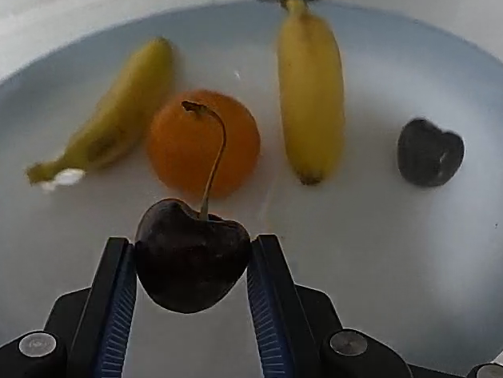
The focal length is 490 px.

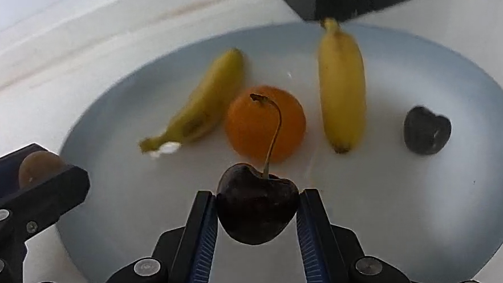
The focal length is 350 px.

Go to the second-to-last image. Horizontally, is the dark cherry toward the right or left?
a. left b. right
b. right
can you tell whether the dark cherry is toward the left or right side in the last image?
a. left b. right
b. right
